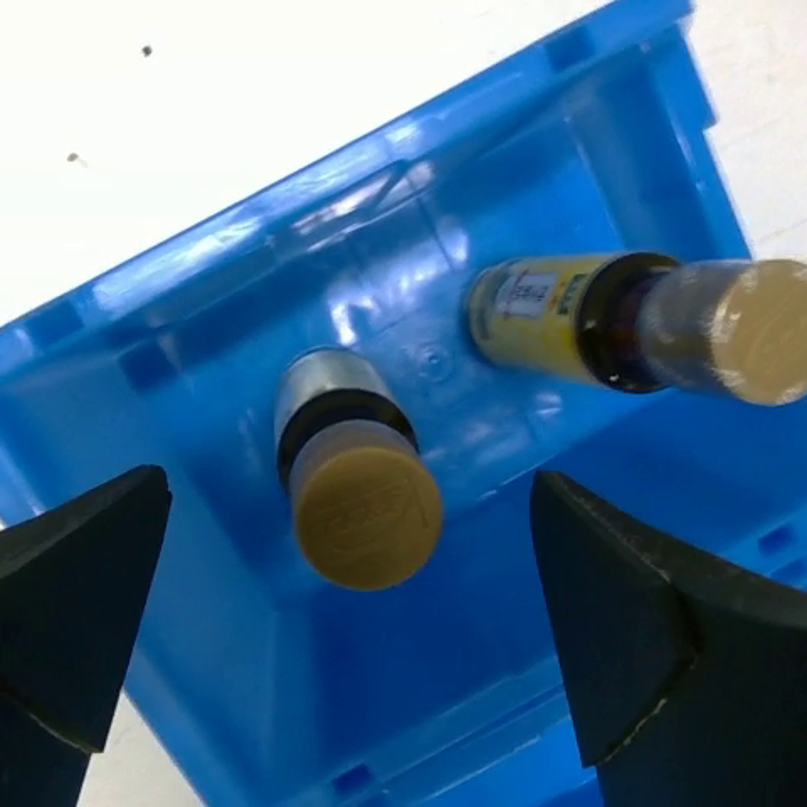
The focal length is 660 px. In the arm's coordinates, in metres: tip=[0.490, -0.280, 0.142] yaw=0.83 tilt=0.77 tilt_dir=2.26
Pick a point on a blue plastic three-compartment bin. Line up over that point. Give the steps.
Blue plastic three-compartment bin: at (293, 690)
Going straight down, the gripper lands at: (345, 484)
Error right in the picture ≈ -0.011 m
Error up in the picture ≈ -0.089 m
Picture right, in the arm's axes = (cos(yaw), sin(yaw)) = (cos(0.83), sin(0.83)) = (0.675, 0.738)
Picture up, in the arm's axes = (-sin(yaw), cos(yaw)) = (-0.738, 0.675)
Move = error right * picture right + error up * picture up = -0.011 * (0.675, 0.738) + (-0.089) * (-0.738, 0.675) = (0.058, -0.068) m
Target = tip + move = (0.490, -0.280) + (0.058, -0.068) = (0.548, -0.348) m
Distance to move = sqrt(0.058^2 + (-0.068)^2) = 0.089 m
Already lined up (within 0.02 m)? 0.089 >= 0.02, so no
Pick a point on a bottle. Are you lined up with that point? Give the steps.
Bottle: at (638, 320)
Going straight down, the gripper lands at: (345, 484)
Error right in the picture ≈ 0.065 m
Error up in the picture ≈ 0.037 m
Picture right, in the arm's axes = (cos(yaw), sin(yaw)) = (cos(0.83), sin(0.83)) = (0.675, 0.738)
Picture up, in the arm's axes = (-sin(yaw), cos(yaw)) = (-0.738, 0.675)
Move = error right * picture right + error up * picture up = 0.065 * (0.675, 0.738) + 0.037 * (-0.738, 0.675) = (0.017, 0.073) m
Target = tip + move = (0.490, -0.280) + (0.017, 0.073) = (0.507, -0.207) m
Distance to move = sqrt(0.017^2 + 0.073^2) = 0.075 m
Lined up (within 0.02 m)? 0.075 >= 0.02, so no
